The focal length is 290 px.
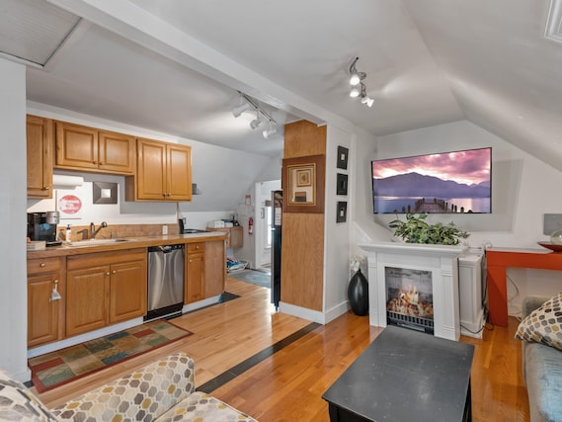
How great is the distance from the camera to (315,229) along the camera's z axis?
344 centimetres

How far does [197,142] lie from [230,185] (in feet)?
4.46

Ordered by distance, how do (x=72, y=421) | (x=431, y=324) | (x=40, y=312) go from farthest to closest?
(x=431, y=324)
(x=40, y=312)
(x=72, y=421)

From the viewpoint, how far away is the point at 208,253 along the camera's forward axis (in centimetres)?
396

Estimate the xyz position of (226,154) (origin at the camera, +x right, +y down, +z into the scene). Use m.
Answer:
(-0.95, -0.98, 5.06)

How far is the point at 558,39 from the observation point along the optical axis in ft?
3.92

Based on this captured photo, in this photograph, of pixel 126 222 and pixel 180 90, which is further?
pixel 126 222

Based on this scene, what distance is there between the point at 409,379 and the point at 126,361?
224cm

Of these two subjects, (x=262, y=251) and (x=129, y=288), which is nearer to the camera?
(x=129, y=288)

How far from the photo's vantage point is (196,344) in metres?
2.80

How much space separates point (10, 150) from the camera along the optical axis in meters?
1.98

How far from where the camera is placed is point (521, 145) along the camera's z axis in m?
3.36

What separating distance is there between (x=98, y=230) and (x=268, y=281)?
9.15ft

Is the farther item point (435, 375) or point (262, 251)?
point (262, 251)

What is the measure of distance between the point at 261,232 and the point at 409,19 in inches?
191

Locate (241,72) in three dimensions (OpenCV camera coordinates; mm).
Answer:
(-300, -1037, 2194)

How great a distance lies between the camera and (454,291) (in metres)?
2.94

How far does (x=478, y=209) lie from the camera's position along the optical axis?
3.28 meters

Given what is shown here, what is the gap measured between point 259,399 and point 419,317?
1.99m

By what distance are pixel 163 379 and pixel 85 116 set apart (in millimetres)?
3170

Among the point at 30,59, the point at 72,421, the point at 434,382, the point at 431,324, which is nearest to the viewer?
the point at 72,421

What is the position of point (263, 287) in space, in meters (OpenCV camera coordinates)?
(-0.30, 1.25, 4.82)

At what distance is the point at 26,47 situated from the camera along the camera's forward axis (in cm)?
188
